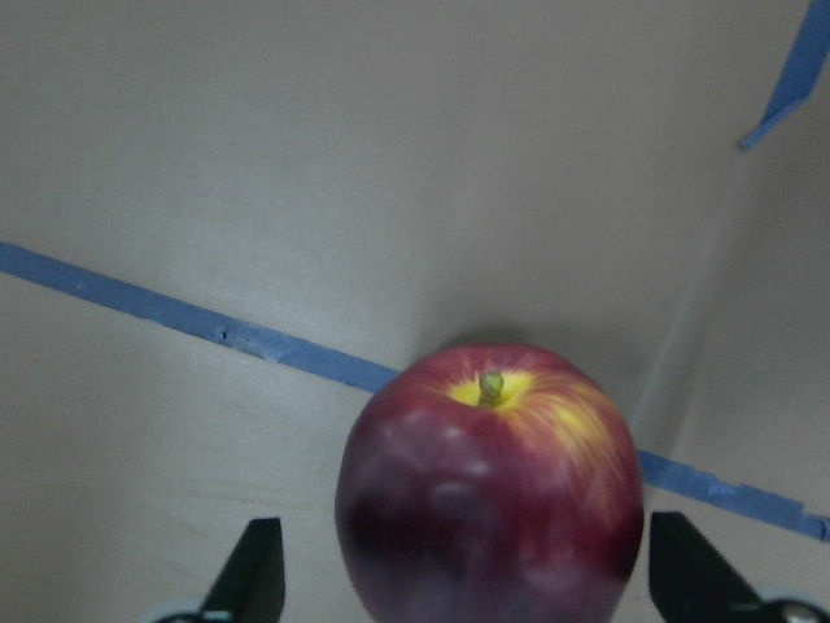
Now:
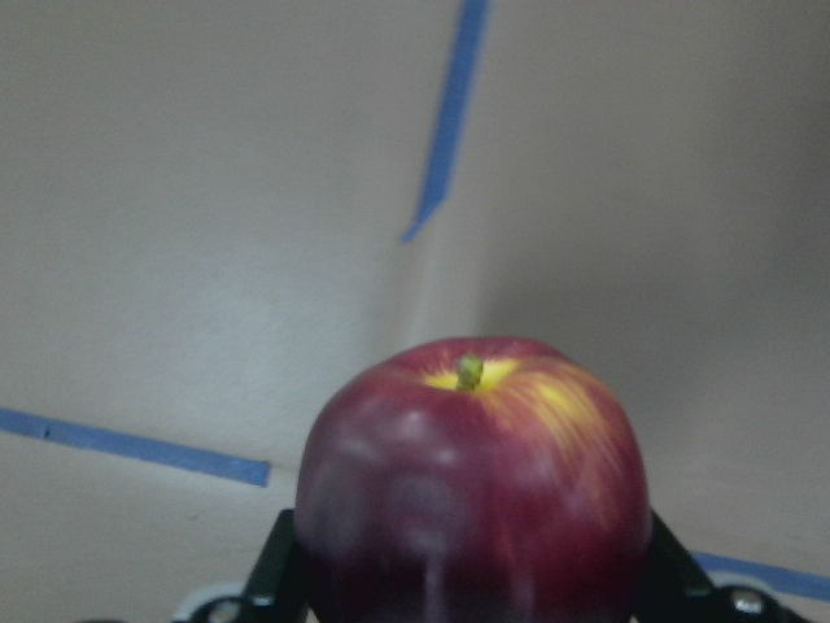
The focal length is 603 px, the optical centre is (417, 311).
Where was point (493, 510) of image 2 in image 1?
moved
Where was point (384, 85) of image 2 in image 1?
out of view
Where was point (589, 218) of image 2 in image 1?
out of view
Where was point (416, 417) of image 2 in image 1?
moved
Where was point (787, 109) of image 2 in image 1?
out of view
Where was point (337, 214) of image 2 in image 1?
[665, 102]
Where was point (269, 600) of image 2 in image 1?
on the gripper
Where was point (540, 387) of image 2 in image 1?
moved
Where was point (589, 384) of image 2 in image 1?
moved
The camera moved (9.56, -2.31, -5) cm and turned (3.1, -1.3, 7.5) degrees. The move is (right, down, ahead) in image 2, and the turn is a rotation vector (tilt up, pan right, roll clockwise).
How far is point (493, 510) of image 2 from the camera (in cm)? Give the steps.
In image 1: it moved, so can't triangulate
Estimated depth ~ 11.5 cm
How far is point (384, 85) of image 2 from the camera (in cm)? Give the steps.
In image 1: out of view, so can't triangulate
Estimated depth ~ 21.3 cm
